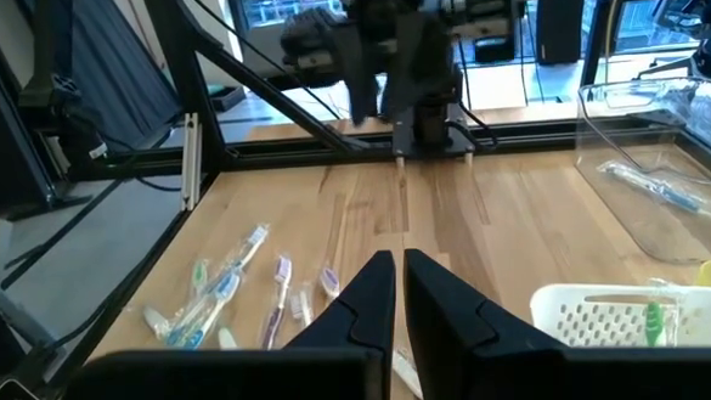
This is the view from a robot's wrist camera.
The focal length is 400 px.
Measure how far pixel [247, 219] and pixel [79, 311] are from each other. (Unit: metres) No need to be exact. 1.45 metres.
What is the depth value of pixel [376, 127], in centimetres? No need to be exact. 72 centimetres.
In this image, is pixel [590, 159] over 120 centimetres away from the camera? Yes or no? No.
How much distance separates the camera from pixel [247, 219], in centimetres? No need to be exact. 55 centimetres.
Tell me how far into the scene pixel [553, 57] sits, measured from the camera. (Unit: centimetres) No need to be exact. 301 centimetres.
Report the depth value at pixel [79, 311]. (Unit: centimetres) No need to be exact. 157 centimetres.
